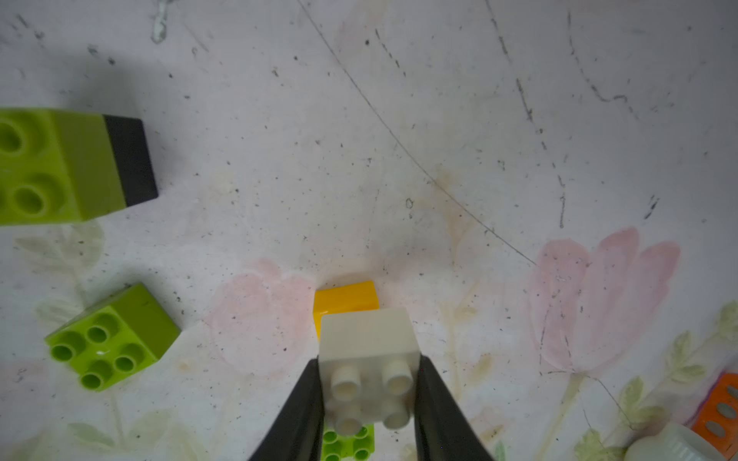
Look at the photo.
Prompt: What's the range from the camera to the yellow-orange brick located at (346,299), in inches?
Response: About 5.1 in.

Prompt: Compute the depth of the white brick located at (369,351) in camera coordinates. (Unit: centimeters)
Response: 8.4 cm from the camera.

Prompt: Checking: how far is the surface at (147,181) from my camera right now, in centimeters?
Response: 11.1 cm or so.

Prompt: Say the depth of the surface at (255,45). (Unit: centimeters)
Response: Roughly 10.7 cm from the viewpoint.

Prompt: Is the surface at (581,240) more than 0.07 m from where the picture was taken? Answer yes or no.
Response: yes

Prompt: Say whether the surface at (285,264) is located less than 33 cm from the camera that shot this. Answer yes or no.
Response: yes

